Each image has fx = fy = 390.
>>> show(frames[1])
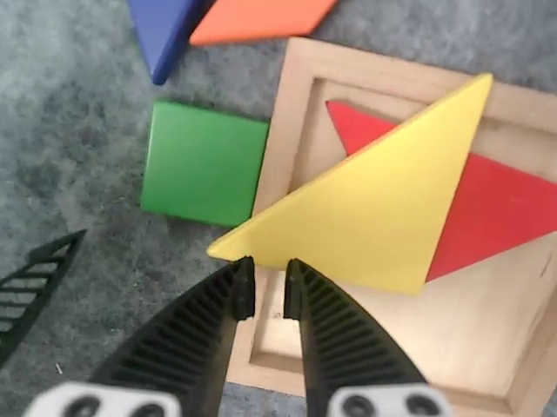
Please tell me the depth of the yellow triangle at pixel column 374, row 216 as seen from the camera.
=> Approx. 12 centimeters
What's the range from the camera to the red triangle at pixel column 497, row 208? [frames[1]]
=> Approx. 13 centimeters
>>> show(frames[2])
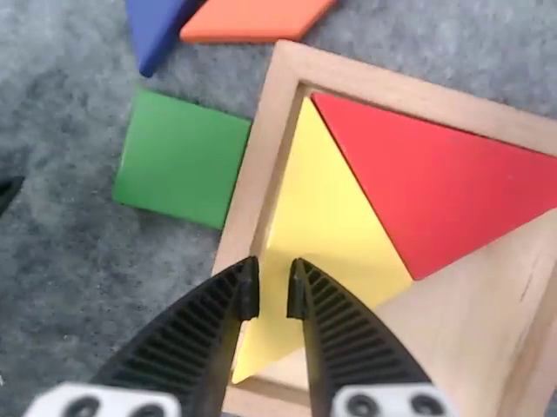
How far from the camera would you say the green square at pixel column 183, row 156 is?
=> Approx. 12 centimeters
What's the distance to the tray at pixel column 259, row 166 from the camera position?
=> Approx. 12 centimeters
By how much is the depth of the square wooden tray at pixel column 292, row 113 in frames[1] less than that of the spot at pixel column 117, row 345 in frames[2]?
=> 2 centimeters
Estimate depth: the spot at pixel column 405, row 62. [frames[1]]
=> Approx. 11 centimeters
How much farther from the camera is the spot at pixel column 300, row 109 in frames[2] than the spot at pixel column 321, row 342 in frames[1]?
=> 3 centimeters
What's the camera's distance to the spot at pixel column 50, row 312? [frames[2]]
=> Approx. 14 centimeters
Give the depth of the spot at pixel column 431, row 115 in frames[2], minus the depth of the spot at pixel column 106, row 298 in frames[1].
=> -3 centimeters
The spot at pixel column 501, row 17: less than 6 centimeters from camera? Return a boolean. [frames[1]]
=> False
